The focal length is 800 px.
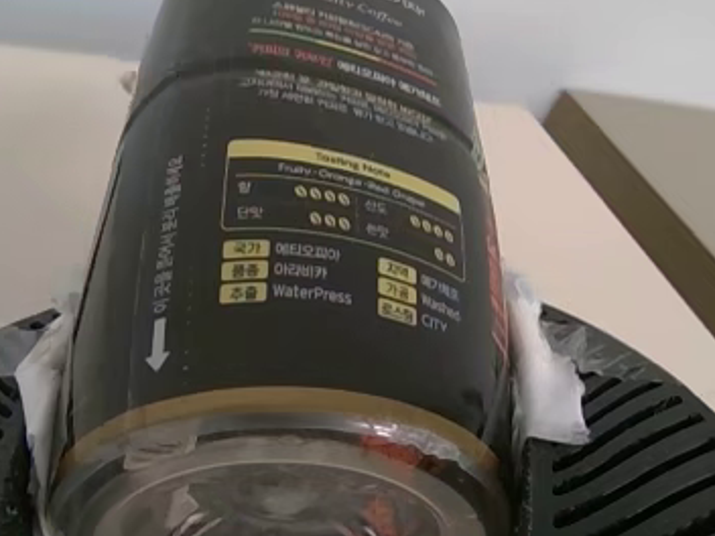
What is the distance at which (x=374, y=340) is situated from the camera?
8.9 centimetres

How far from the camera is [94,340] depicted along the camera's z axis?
0.10 meters

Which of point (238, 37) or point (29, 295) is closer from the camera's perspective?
point (238, 37)

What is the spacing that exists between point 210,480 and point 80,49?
0.34 metres

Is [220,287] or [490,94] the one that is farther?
[490,94]

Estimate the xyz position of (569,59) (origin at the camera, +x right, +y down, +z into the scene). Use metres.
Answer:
(0.130, -0.127, 0.501)

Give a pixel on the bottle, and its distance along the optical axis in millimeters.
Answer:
(303, 189), 98 millimeters

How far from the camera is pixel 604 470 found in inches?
3.37

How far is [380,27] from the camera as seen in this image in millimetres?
123

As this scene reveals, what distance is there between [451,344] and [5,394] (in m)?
0.05

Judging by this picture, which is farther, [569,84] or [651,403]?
[569,84]

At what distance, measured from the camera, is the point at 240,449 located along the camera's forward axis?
0.269 ft

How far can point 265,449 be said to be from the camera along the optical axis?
0.269 ft

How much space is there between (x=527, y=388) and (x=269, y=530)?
3.6 centimetres

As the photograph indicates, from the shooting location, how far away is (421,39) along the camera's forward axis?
0.420ft

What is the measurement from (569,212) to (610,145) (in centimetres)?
11.6

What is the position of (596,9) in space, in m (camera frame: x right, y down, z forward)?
(0.140, -0.152, 0.484)

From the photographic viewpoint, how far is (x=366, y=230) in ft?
0.32
